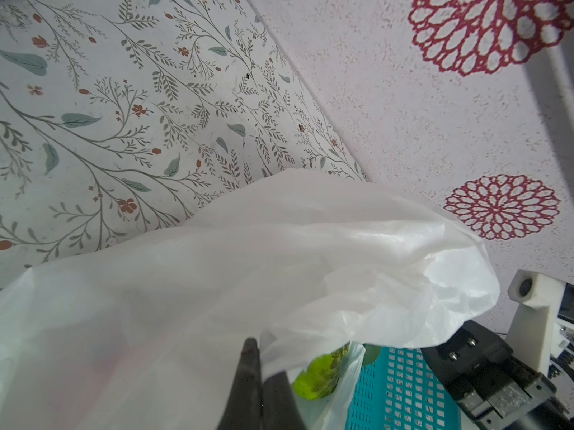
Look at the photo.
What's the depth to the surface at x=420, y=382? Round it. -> ~0.40m
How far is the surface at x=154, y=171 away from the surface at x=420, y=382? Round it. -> ~0.48m
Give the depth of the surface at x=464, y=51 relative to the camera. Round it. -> ~0.40m
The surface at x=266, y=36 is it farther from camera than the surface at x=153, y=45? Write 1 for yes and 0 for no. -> 1
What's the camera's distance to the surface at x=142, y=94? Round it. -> ~0.26m
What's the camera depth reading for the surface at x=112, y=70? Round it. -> ~0.24m
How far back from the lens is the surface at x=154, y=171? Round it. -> ~0.25m
